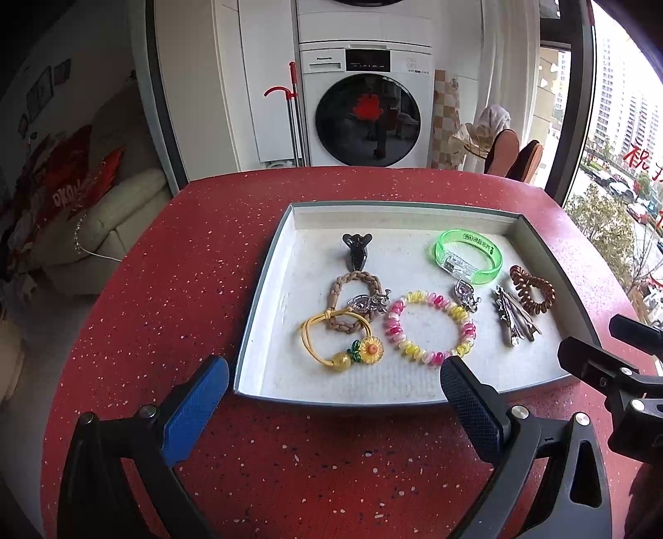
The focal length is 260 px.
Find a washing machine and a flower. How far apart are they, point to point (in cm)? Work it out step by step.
Washing machine: pixel (367, 94), depth ≈ 91.0 cm
Flower: pixel (371, 350), depth ≈ 17.5 cm
Gap across the image ≈ 90.5 cm
Depth gap = 91.0 - 17.5 = 73.5 cm
Total distance = sqrt(gap across the image^2 + depth gap^2) = sqrt(90.5^2 + 73.5^2) = 116.6 cm
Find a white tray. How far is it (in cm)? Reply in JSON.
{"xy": [307, 255], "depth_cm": 26.0}
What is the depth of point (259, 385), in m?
0.164
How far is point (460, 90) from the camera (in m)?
0.901
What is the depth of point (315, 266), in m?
0.248
